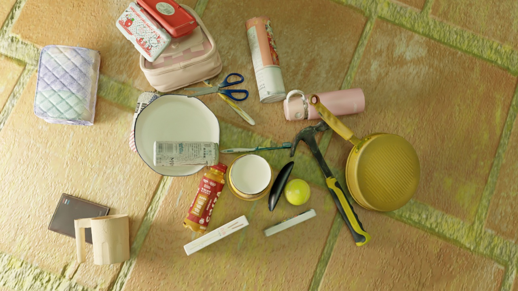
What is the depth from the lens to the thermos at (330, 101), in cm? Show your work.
Opposite edges: (283, 105), (365, 103)
Physical size parallel to the image plane ≈ 20.8 cm
Size in the image = √((365 − 283)² + (105 − 103)²) = 82 px
Focal length ≈ 370 px
Depth = focal length × physical size / size in the image = 370 × 20.8 / 82 = 93.9 cm
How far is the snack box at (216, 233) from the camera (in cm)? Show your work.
Opposite edges: (184, 251), (247, 219)
Physical size parallel to the image plane ≈ 16.6 cm
Size in the image = √((247 − 184)² + (251 − 219)²) = 71 px
Depth = focal length × physical size / size in the image = 370 × 16.6 / 71 = 86.5 cm
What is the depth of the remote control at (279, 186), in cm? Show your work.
Opposite edges: (292, 161), (269, 210)
Physical size parallel to the image plane ≈ 13.6 cm
Size in the image = √((292 − 269)² + (210 − 161)²) = 54 px
Depth = focal length × physical size / size in the image = 370 × 13.6 / 54 = 93.2 cm
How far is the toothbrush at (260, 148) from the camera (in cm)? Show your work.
Opposite edges: (219, 151), (292, 145)
Physical size parallel to the image plane ≈ 18.7 cm
Size in the image = √((292 − 219)² + (151 − 145)²) = 73 px
Depth = focal length × physical size / size in the image = 370 × 18.7 / 73 = 94.8 cm
